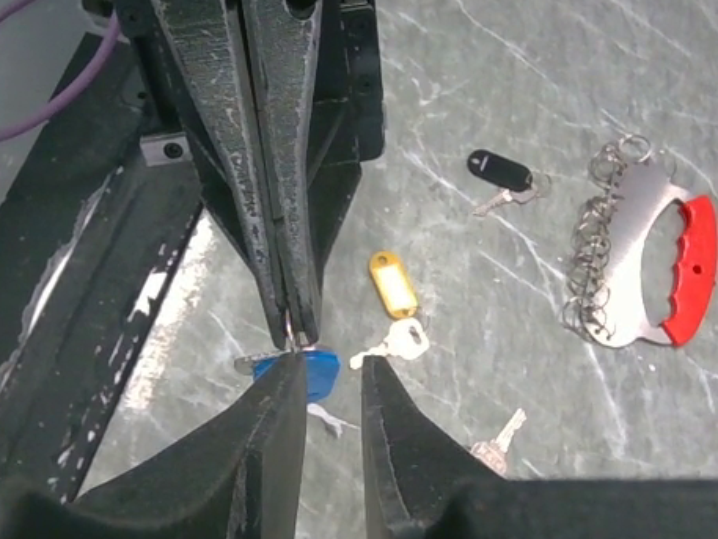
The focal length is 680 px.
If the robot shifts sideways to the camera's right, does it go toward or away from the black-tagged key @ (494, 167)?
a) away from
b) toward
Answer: b
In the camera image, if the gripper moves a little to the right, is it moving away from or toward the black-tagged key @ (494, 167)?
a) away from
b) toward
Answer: b
